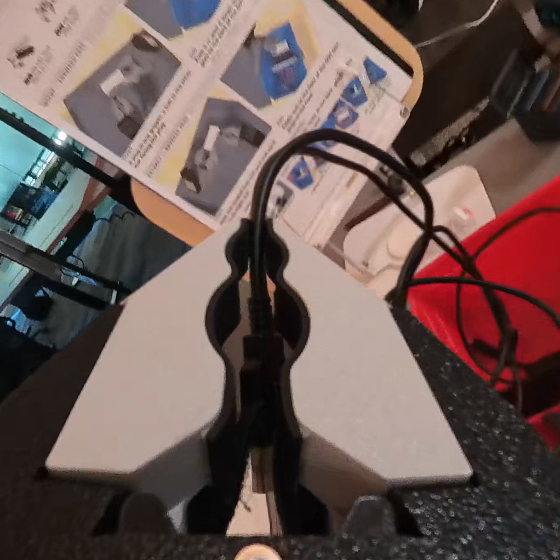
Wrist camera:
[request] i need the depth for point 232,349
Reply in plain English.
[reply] From the viewpoint of this photo, point 232,349 is 76.1 cm away.
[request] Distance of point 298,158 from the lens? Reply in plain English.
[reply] From the viewpoint of this photo, point 298,158 is 51.6 cm away.
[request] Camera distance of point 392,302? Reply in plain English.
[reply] Point 392,302 appears at a camera distance of 23.7 cm.
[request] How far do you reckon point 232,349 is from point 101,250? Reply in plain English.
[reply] Point 232,349 and point 101,250 are 408.8 cm apart.
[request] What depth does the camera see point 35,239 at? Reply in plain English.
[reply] Point 35,239 sits 266.3 cm from the camera.
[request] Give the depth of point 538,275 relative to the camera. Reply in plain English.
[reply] The range from the camera to point 538,275 is 49.8 cm.
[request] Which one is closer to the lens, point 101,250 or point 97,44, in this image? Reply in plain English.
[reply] In the comparison between point 101,250 and point 97,44, the closer to the camera is point 97,44.
